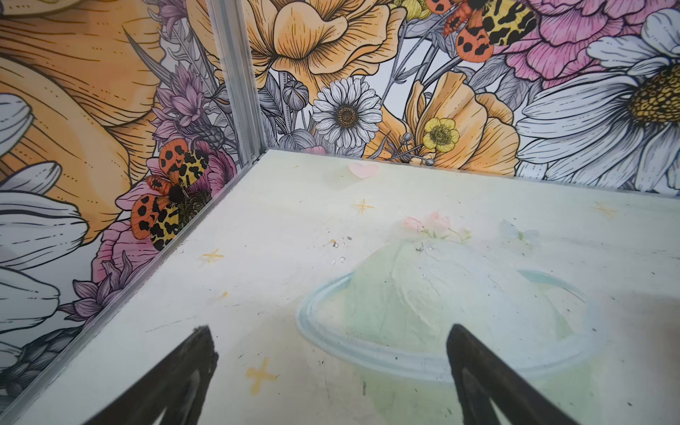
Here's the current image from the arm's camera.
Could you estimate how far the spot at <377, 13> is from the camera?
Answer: Approx. 34.7 centimetres
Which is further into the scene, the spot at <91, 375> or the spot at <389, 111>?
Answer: The spot at <389, 111>
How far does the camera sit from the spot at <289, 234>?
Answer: Approx. 30.3 centimetres
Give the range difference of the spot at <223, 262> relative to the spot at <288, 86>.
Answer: Approx. -17.0 centimetres
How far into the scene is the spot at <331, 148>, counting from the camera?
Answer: Approx. 48.7 centimetres
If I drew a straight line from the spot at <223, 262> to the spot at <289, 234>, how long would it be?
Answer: Approx. 8.0 centimetres
